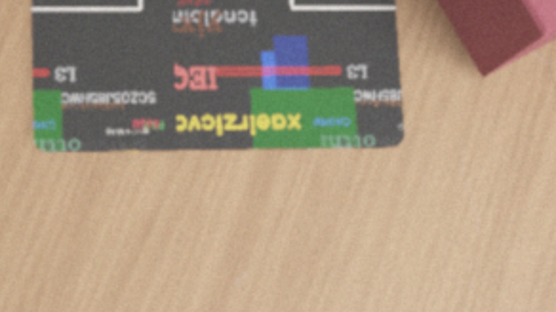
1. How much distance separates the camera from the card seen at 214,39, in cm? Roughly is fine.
25 centimeters
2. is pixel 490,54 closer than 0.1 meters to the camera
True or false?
False
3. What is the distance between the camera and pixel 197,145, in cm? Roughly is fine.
24 centimeters
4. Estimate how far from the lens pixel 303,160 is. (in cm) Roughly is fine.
24 centimeters
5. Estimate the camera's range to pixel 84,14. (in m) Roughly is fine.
0.24 meters
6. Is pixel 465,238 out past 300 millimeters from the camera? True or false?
False
